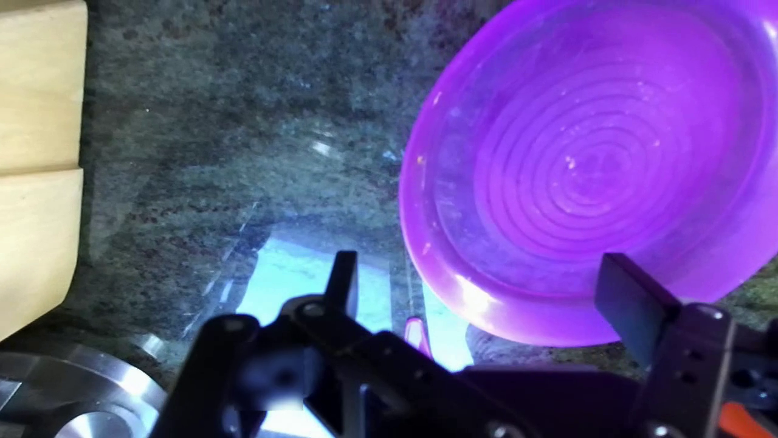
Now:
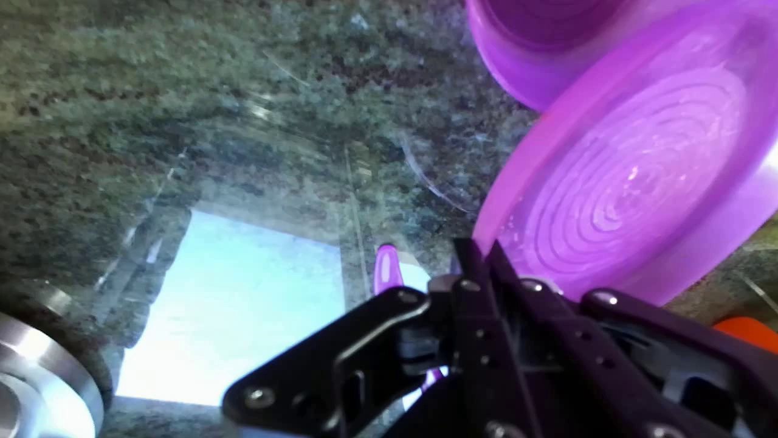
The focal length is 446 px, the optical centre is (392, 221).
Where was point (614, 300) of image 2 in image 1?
on the gripper
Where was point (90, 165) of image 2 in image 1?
[188, 255]
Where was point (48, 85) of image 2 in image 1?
[164, 203]
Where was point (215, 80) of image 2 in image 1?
[280, 198]
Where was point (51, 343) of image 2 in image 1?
[151, 382]
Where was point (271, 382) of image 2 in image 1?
on the gripper
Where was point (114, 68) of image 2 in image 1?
[210, 191]
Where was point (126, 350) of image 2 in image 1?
hidden
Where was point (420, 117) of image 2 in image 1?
hidden
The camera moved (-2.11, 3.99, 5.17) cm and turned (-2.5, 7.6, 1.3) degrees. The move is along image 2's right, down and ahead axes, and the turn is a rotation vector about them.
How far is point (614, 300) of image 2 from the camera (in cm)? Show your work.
Same point in image 1: it moves with the camera, so can't triangulate
Depth: about 11.8 cm
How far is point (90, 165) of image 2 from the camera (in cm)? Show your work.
Same point in image 1: (188, 255)
Lens distortion: small
Without the rotation = (188, 255) rotated by (2.5, -7.6, -1.3) degrees = (113, 243)
Shift in y = 243 - 165 = 78 px
Pixels from centre = 243 - 221 = 22 px
Depth = (focal length * move down - pixels from centre * move ahead) / shift = (446 * 3.99 - 22 * 5.17) / 78 = (1779.54 - 113.74) / 78 = 1665.8 / 78 = 21.4 cm
